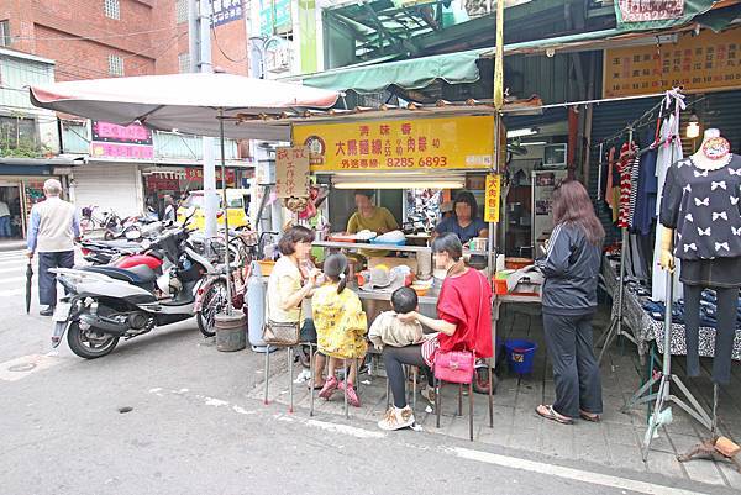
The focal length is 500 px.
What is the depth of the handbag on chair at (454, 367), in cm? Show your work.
Edges: (433, 367), (475, 367)
Physical size ≈ 29.9 cm
Apparent size = 475 − 433 = 42 px
Depth = focal length × physical size ÷ apparent size = 500 × 29.9 ÷ 42 = 356.0 cm
